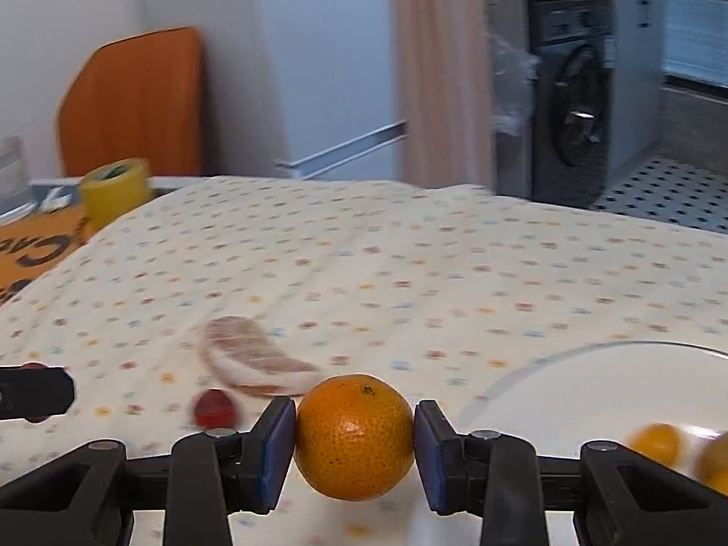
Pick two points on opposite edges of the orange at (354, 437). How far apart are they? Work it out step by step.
Actual size ≈ 3.3 cm
Edges: (354, 374), (354, 501)
Size in the image = 501 − 374 = 127 px
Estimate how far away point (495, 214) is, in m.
0.43
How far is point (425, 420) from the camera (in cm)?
11.8
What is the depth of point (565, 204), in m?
1.79
